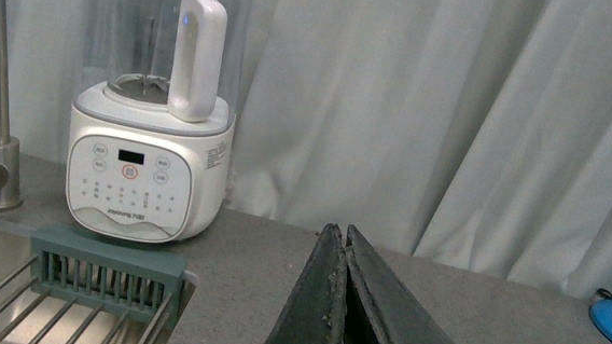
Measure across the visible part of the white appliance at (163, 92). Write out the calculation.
Physical size ≈ 19.6 cm
Edge pixels: (82, 82), (235, 101)
Size in pixels = sqrt((235 - 82)^2 + (101 - 82)^2) = 154 px
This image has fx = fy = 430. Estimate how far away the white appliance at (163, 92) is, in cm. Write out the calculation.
Depth = focal length * physical size / size in pixels = 430 * 19.6 / 154 = 54.7 cm
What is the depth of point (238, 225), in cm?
67.1
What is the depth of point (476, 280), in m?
0.685
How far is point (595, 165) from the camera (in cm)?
61.3
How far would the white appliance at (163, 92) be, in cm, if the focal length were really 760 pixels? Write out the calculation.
Depth = focal length * physical size / size in pixels = 760 * 19.6 / 154 = 96.7 cm
